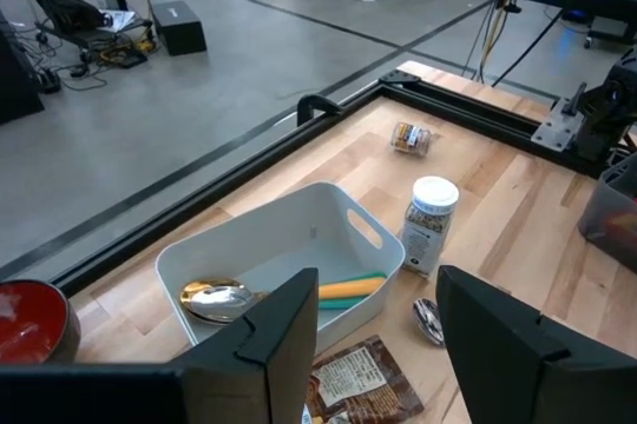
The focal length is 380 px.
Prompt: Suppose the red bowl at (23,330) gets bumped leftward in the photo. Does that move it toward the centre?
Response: no

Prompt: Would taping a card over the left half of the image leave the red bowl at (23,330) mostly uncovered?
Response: no

